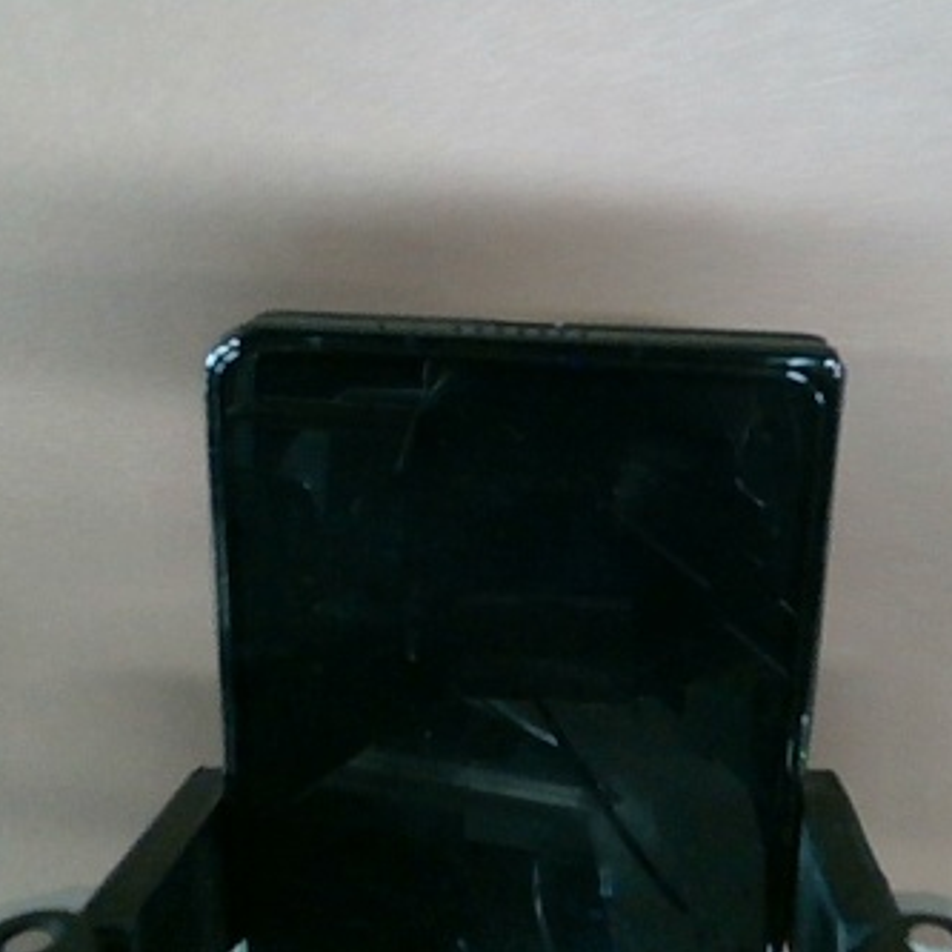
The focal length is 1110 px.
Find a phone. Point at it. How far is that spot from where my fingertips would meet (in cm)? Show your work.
Where the fingertips would meet: at (514, 811), depth ≈ 16.4 cm
Phone: at (521, 550), depth ≈ 12.4 cm
Forward = object depth - fingertip depth = 12.4 - 16.4 = -4.0 cm
Right of the fingertips ≈ 0.3 cm
Down from the fingertips ≈ -4.5 cm
Straight-line distance = √(forward² + right² + down²) = √((-4.0)² + 0.3² + (-4.5)²) = 6.0 cm
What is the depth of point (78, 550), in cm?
17.9
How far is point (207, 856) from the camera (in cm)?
13.8
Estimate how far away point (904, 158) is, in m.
0.164
